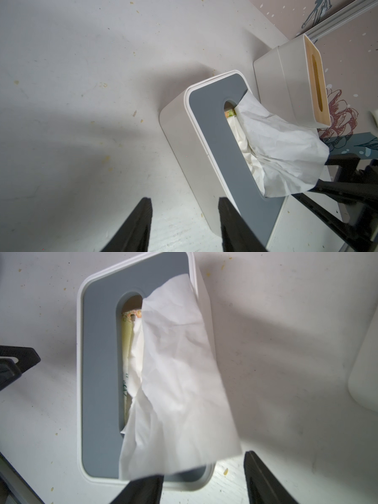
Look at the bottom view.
* **vertical error from the tool axis to the tissue box at pixel column 98, row 361, wrist view:** up 4.2cm
* **fingertip-to-tissue box at pixel column 98, row 361 lateral offset:** left 9.6cm
* **remaining end effector advance to the tissue box at pixel column 98, row 361:** 5.8cm
